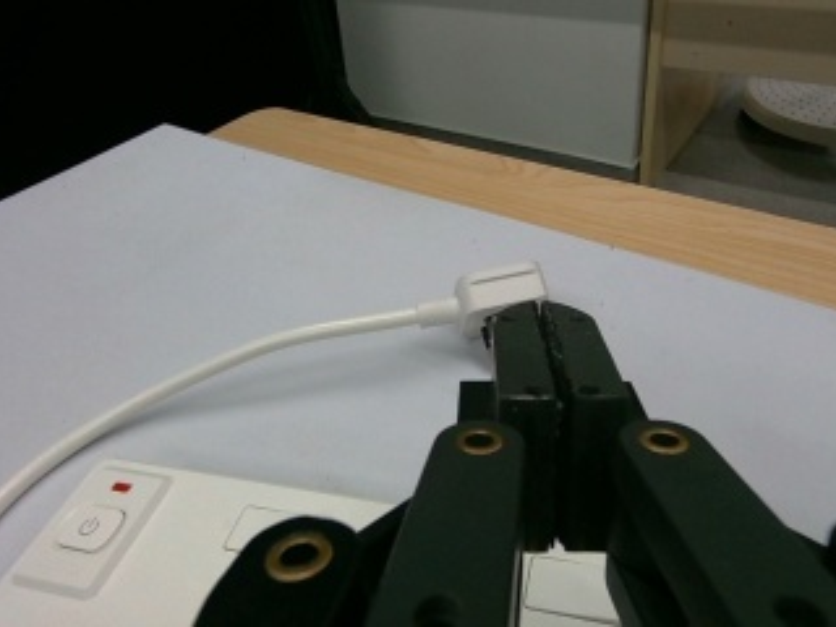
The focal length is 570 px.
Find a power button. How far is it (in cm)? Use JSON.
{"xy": [92, 521], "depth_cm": 17.0}
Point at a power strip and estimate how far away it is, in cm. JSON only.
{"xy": [126, 557], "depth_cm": 16.1}
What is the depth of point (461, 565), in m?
0.051
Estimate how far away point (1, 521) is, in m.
0.203
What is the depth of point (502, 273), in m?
0.225
